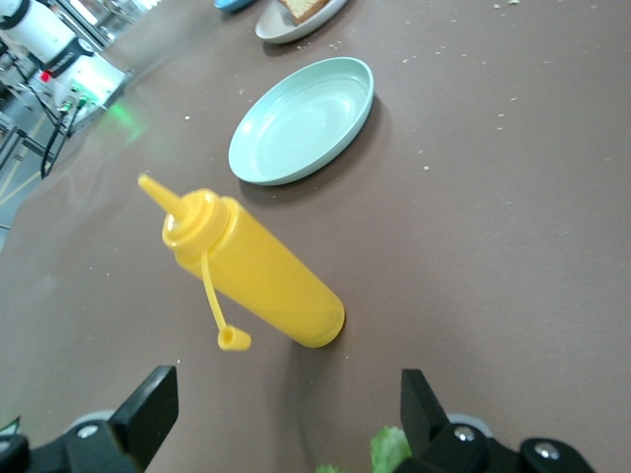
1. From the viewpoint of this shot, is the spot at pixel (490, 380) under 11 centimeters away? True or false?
false
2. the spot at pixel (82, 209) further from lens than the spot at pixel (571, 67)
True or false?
true
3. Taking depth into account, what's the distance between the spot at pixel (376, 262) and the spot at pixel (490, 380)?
approx. 12.3 centimeters
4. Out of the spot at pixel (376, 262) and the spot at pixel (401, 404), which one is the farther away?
the spot at pixel (376, 262)
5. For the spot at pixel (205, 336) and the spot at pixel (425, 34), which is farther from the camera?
the spot at pixel (425, 34)
